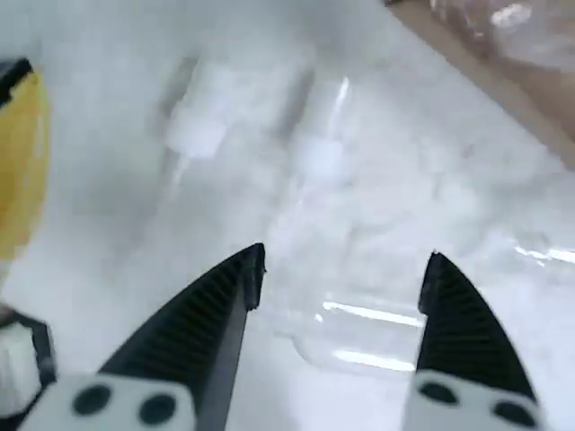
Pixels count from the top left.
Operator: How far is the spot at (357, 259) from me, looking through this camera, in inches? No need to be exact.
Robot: 8 inches.
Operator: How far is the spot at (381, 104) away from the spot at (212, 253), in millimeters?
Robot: 108 millimeters.
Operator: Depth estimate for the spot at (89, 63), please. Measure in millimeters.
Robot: 172 millimeters.
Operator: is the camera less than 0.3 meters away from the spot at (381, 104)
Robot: Yes.
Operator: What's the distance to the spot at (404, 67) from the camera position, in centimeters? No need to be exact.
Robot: 17 centimeters.
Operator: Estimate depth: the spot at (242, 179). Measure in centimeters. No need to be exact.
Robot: 19 centimeters.
